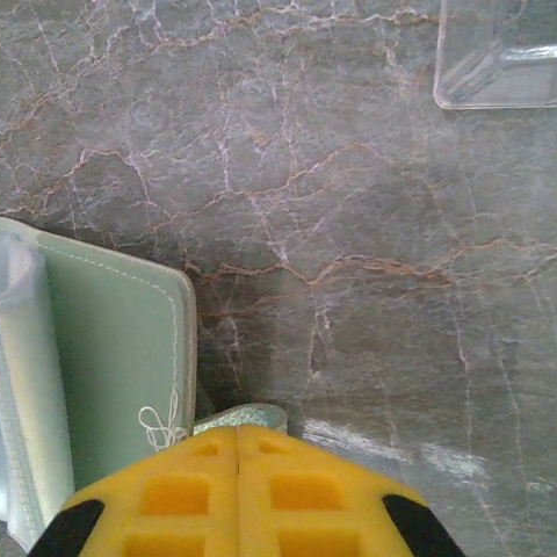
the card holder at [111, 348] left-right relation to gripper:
left
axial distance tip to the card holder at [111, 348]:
3 centimetres
